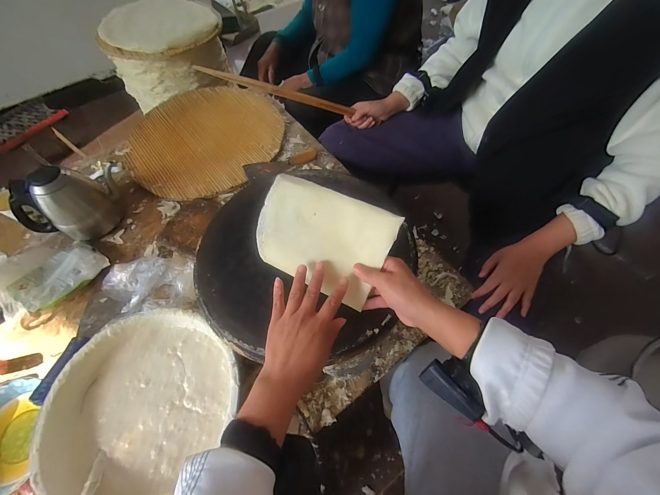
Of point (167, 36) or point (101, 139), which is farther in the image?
point (101, 139)

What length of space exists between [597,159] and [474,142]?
8.26 inches

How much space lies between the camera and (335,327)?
0.39m

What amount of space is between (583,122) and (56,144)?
6.652ft

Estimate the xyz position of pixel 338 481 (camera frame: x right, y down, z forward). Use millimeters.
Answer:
(24, 670, 845)

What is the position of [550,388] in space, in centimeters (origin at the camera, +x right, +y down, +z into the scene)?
(20.9, 13.3, 28.0)

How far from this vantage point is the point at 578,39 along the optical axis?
0.44 meters

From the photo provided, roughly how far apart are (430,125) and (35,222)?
3.171 feet

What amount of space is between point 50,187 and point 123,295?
26.3cm

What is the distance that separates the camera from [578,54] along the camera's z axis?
44.9cm

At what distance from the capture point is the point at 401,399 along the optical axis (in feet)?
1.78

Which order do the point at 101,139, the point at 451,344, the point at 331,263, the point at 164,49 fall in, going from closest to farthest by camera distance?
the point at 451,344 → the point at 331,263 → the point at 164,49 → the point at 101,139

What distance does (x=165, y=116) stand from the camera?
2.985ft

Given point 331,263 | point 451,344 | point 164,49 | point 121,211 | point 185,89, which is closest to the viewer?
point 451,344

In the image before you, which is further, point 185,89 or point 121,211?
point 185,89

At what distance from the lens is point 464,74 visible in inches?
25.56

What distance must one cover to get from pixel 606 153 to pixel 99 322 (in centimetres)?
98.9

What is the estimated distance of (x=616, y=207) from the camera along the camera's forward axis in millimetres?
485

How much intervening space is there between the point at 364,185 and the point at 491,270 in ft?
0.98

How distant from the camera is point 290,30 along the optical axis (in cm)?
111.7

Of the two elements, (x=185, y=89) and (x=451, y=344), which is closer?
(x=451, y=344)

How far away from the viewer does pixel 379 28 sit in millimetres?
908

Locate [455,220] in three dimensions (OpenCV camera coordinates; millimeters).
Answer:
(509, -109, 1198)
